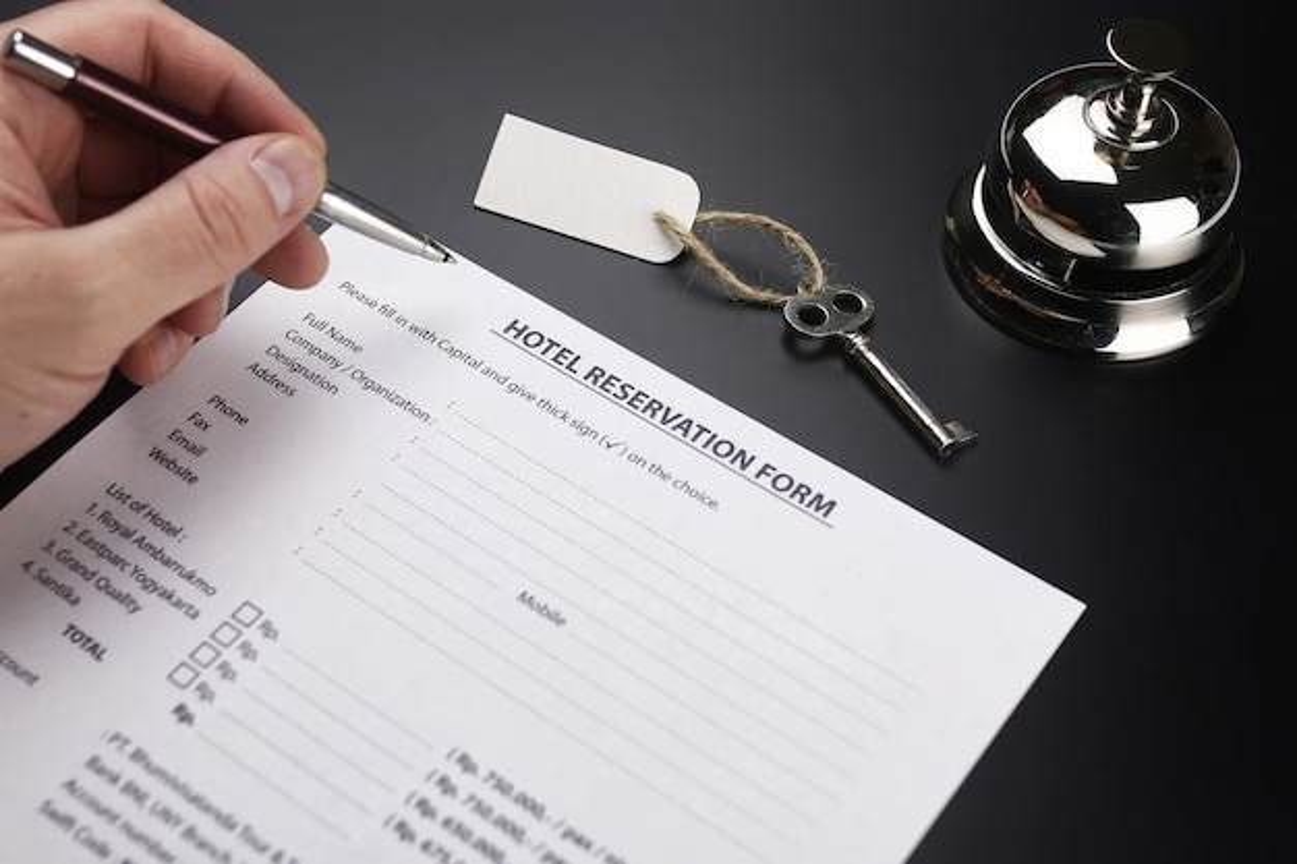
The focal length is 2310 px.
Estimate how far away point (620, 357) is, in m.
0.60
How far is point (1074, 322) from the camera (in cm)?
59.3
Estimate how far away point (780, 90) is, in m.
0.65
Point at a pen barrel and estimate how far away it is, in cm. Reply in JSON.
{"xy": [143, 110], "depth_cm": 56.3}
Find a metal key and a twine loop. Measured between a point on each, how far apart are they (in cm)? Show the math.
Metal key: pixel (850, 332), depth ≈ 59.8 cm
Twine loop: pixel (728, 274), depth ≈ 60.9 cm
Gap in the image plane ≈ 3.5 cm
Depth gap = 60.9 - 59.8 = 1.1 cm
Total distance = sqrt(gap in the image plane^2 + depth gap^2) = sqrt(3.5^2 + 1.1^2) = 3.7 cm
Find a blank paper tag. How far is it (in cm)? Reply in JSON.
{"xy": [585, 189], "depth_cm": 62.7}
